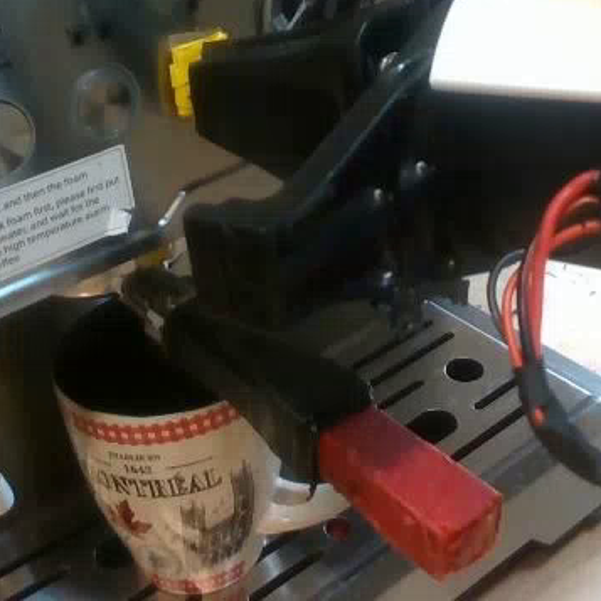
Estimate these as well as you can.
The red-ended holder handle seen at <430, 507> and the white mug seen at <186, 483> sit about 128 mm from each other.
The breadth of the red-ended holder handle is about 25 mm.
The distance between the lens and the red-ended holder handle is 239 mm.
At its longest, the red-ended holder handle measures roughly 48 mm.
In camera coordinates, the white mug has a depth of 345 mm.
